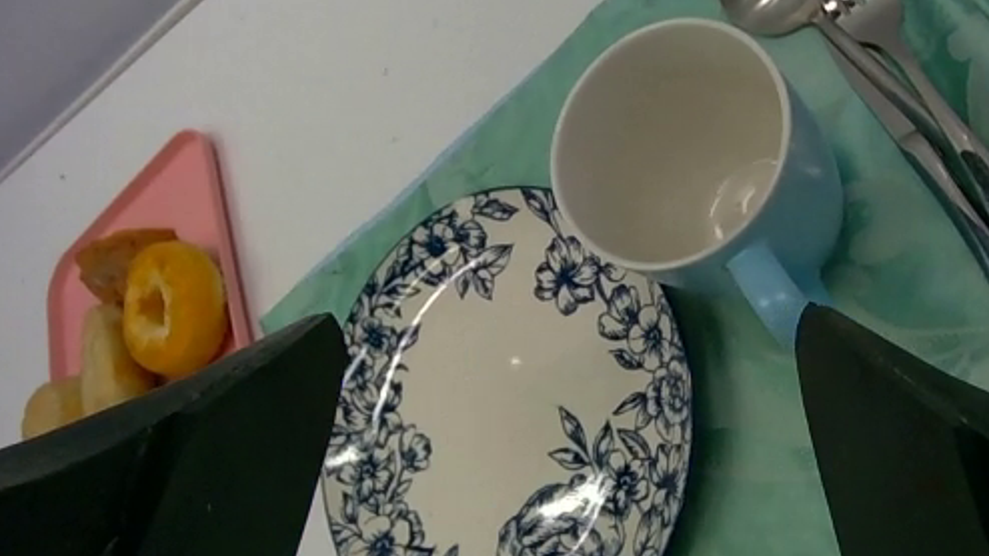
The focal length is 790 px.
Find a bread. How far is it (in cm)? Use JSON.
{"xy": [105, 259], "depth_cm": 56.5}
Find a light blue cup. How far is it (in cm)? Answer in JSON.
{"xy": [693, 165], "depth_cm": 30.0}
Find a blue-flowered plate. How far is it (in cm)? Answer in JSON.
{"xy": [509, 455], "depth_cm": 36.0}
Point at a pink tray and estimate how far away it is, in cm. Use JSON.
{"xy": [177, 191], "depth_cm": 58.5}
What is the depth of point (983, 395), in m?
0.099
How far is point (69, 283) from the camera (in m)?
0.644
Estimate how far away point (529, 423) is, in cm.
35.8
